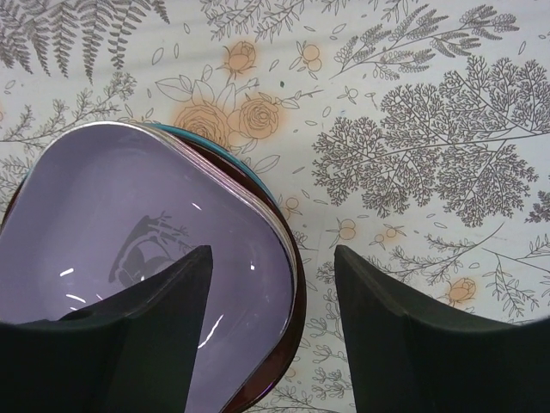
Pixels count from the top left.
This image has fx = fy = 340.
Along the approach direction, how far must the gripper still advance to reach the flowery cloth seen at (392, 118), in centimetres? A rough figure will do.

about 10 centimetres

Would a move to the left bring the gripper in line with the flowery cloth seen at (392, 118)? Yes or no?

no

